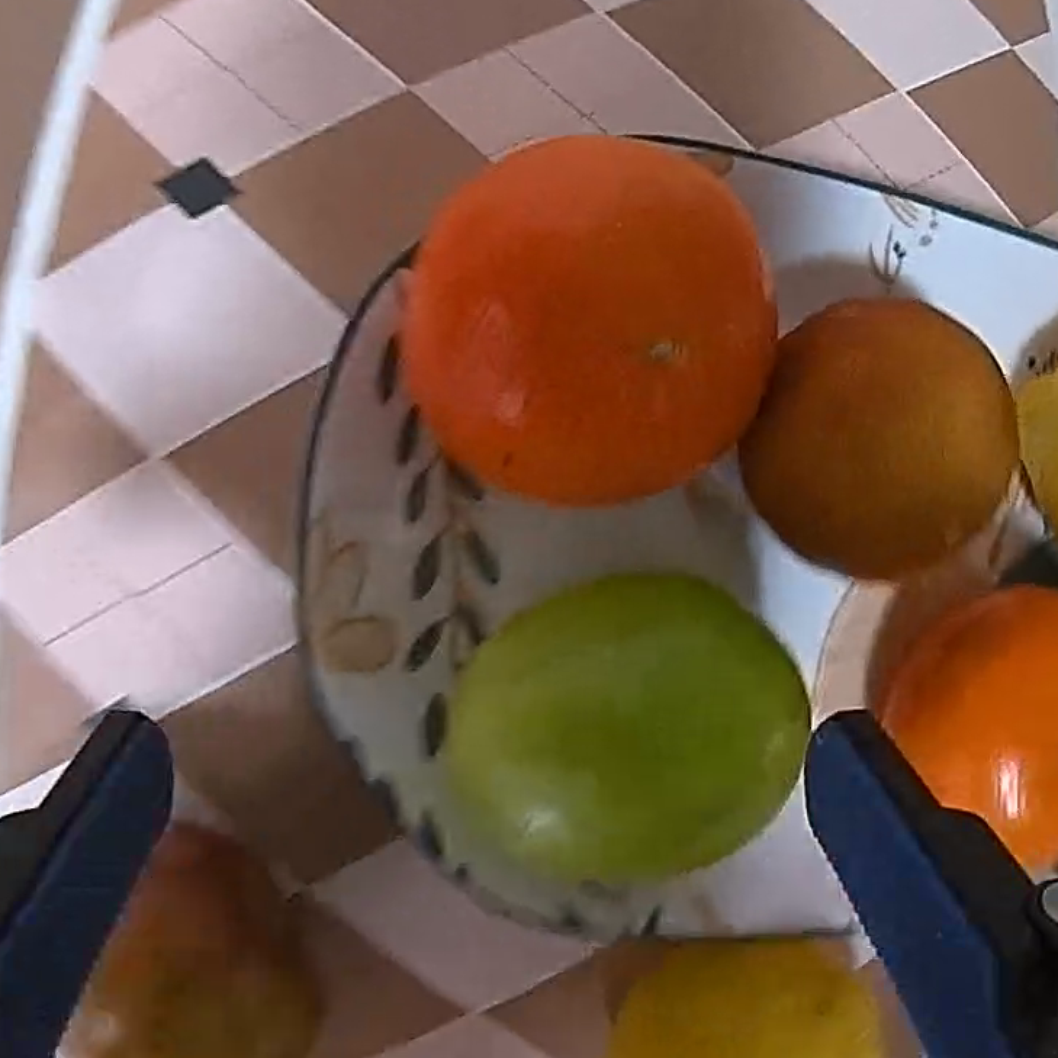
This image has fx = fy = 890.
Operator: If you stood behind the camera looking the way it points, which hand would be on the side of the brownish fruit @ (203, 981): left or right?
A. right
B. left
Robot: B. left
Operator: Suppose someone at the camera is told the green apple is rightward of the brown-orange fruit @ (878, 437). Were they told the truth?
A. yes
B. no
Robot: B. no
Operator: Viewed in portrait after a clockwise quarter-turn, does the plate @ (351, 415) lie toward the top or bottom?
A. bottom
B. top
Robot: B. top
Operator: Explaining to a person looking back at the camera: is the brown-orange fruit @ (878, 437) on their left or right relative to the green apple?
A. right
B. left
Robot: B. left
Operator: Working up from the photo's lower edge, would the brownish fruit @ (203, 981) be met sooner than the green apple?
A. yes
B. no
Robot: A. yes
